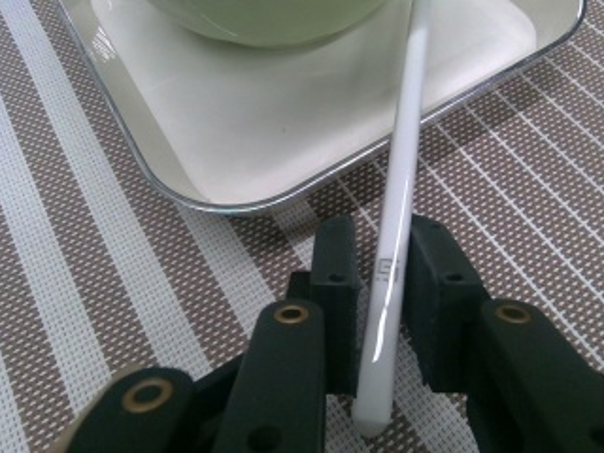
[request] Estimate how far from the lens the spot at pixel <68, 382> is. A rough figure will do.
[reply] Maybe 4 inches.
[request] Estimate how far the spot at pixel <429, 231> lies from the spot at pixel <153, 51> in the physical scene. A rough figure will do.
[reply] My estimate is 5 inches.
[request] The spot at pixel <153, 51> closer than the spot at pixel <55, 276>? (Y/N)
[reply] N
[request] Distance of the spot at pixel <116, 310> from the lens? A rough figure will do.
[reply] Looks like 5 inches.
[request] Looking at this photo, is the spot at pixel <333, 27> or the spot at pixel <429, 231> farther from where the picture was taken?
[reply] The spot at pixel <333, 27> is the more distant one.
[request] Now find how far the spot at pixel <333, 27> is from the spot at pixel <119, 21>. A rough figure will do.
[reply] Best guess: 3 inches.
